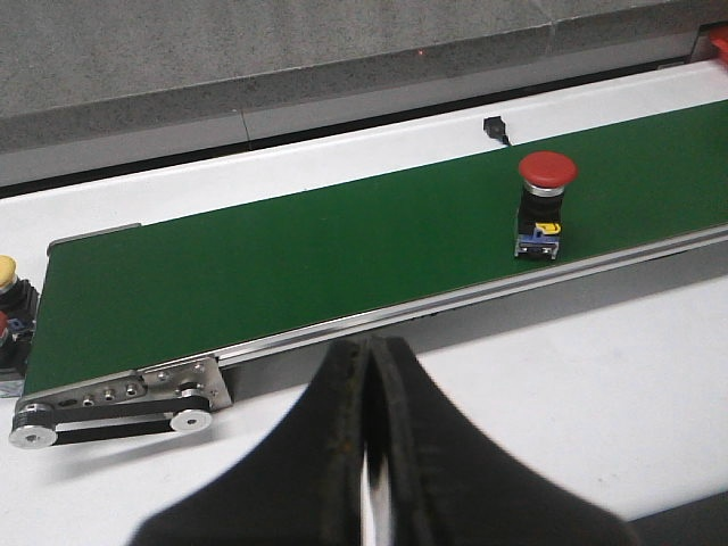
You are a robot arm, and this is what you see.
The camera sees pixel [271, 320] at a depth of 403 millimetres.
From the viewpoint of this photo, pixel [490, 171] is 501 millimetres away.
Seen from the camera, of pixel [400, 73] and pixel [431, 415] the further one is pixel [400, 73].
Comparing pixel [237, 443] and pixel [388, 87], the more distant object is pixel [388, 87].
